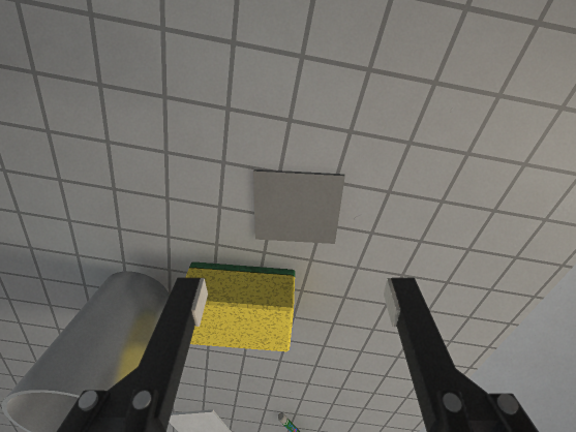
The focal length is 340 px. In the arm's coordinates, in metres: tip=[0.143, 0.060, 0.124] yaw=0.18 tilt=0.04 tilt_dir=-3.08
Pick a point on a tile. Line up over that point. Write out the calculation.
Tile: pixel (297, 206)
Spot straight below the gripper: (300, 154)
Offset right in the image: about -0.001 m
Offset up in the image: about -0.041 m
Image right, in the arm's axes = (cos(yaw), sin(yaw)) = (cos(0.18), sin(0.18)) = (0.984, 0.179)
Image up, in the arm's axes = (-sin(yaw), cos(yaw)) = (-0.179, 0.984)
Move = offset right * image right + offset up * image up = -0.001 * (0.984, 0.179) + (-0.041) * (-0.179, 0.984) = (0.006, -0.041) m
Goal = tip + move = (0.143, 0.060) + (0.006, -0.041) = (0.149, 0.019) m
Length of the move = sqrt(0.006^2 + (-0.041)^2) = 0.041 m
Lined up already (within 0.02 m)? 0.041 >= 0.02, so no
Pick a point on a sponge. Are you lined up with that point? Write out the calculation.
Sponge: pixel (245, 306)
Spot straight below the gripper: (300, 154)
Offset right in the image: about -0.040 m
Offset up in the image: about -0.109 m
Image right, in the arm's axes = (cos(yaw), sin(yaw)) = (cos(0.18), sin(0.18)) = (0.984, 0.179)
Image up, in the arm's axes = (-sin(yaw), cos(yaw)) = (-0.179, 0.984)
Move = offset right * image right + offset up * image up = -0.040 * (0.984, 0.179) + (-0.109) * (-0.179, 0.984) = (-0.020, -0.114) m
Goal = tip + move = (0.143, 0.060) + (-0.020, -0.114) = (0.123, -0.054) m
Length of the move = sqrt((-0.020)^2 + (-0.114)^2) = 0.116 m
Lined up (within 0.02 m)? 0.116 >= 0.02, so no
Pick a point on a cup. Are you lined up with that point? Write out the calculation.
Cup: pixel (89, 351)
Spot straight below the gripper: (300, 154)
Offset right in the image: about -0.141 m
Offset up in the image: about -0.111 m
Image right, in the arm's axes = (cos(yaw), sin(yaw)) = (cos(0.18), sin(0.18)) = (0.984, 0.179)
Image up, in the arm's axes = (-sin(yaw), cos(yaw)) = (-0.179, 0.984)
Move = offset right * image right + offset up * image up = -0.141 * (0.984, 0.179) + (-0.111) * (-0.179, 0.984) = (-0.119, -0.134) m
Goal = tip + move = (0.143, 0.060) + (-0.119, -0.134) = (0.024, -0.074) m
Length of the move = sqrt((-0.119)^2 + (-0.134)^2) = 0.179 m
Lined up (within 0.02 m)? 0.179 >= 0.02, so no
